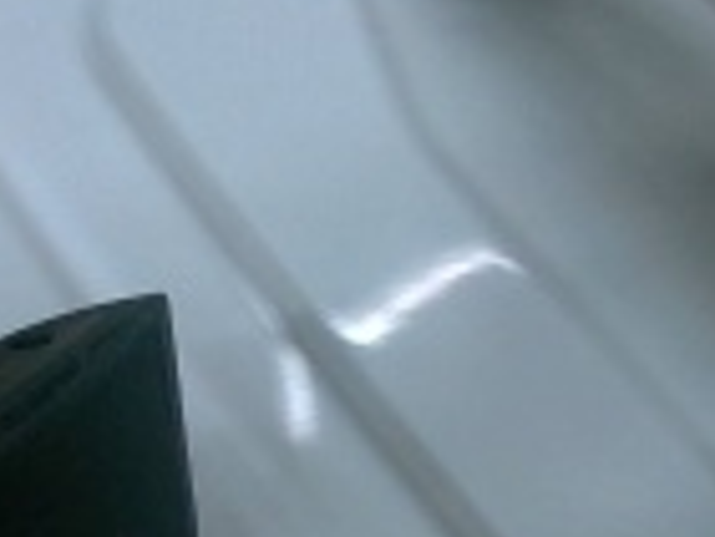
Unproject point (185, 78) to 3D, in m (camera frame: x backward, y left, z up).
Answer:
(-0.162, 0.022, 0.026)

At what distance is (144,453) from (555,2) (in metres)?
0.104

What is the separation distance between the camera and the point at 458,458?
0.447 ft

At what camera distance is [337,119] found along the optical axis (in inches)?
6.19

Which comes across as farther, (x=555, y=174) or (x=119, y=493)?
(x=555, y=174)

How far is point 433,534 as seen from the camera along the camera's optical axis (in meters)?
0.133

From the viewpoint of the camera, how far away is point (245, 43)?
164mm

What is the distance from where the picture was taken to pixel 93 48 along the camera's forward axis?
0.544 feet

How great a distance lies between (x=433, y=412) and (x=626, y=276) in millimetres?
31

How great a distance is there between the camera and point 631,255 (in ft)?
0.471

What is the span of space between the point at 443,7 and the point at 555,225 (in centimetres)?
3.9

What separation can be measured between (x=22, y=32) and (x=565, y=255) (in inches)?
3.23

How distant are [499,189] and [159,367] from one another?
7.5 centimetres

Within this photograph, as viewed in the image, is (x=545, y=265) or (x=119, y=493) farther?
(x=545, y=265)

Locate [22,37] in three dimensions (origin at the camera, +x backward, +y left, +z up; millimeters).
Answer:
(-167, 44, 32)

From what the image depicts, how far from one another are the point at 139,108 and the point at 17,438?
0.311 ft

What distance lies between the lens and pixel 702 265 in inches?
5.58

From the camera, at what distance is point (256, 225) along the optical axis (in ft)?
0.498

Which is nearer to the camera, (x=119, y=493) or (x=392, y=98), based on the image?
(x=119, y=493)

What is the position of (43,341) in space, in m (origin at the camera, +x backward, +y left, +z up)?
(-0.083, 0.021, -0.005)

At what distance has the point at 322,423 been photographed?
0.460 ft

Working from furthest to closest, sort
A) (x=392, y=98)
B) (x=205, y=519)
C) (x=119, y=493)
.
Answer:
(x=392, y=98)
(x=205, y=519)
(x=119, y=493)

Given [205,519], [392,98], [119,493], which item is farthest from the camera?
[392,98]
